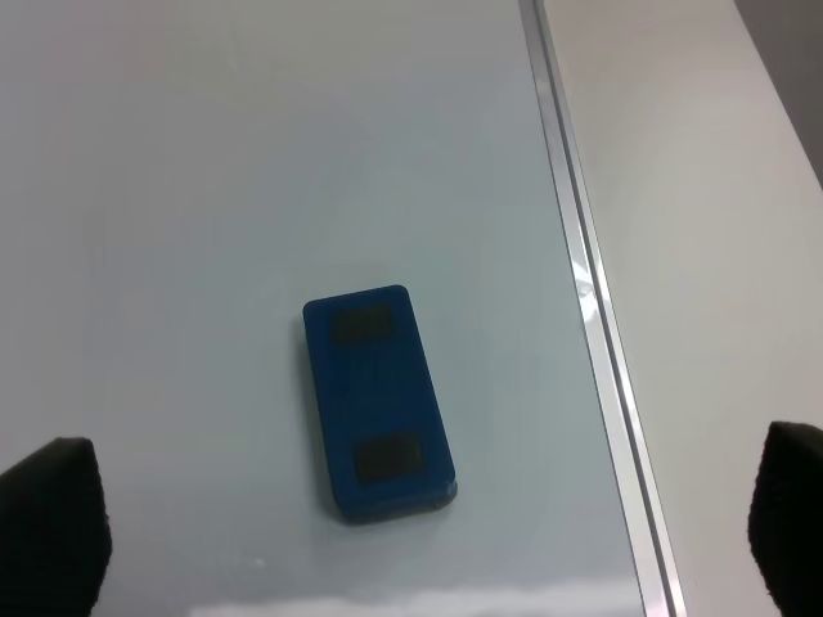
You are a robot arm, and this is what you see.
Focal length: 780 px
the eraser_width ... 0.054 metres
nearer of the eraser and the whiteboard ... The eraser
